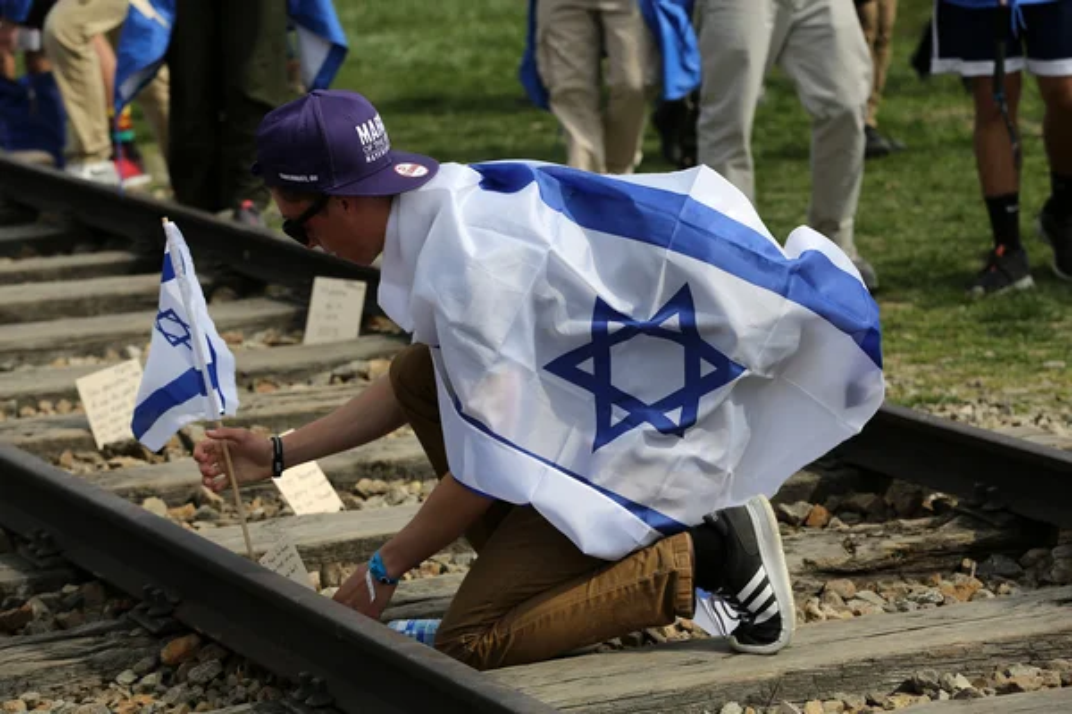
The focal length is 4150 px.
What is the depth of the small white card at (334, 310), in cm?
1461.7
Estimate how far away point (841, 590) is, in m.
9.262
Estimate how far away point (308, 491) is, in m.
10.715
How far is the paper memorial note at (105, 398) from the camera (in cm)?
1227.3
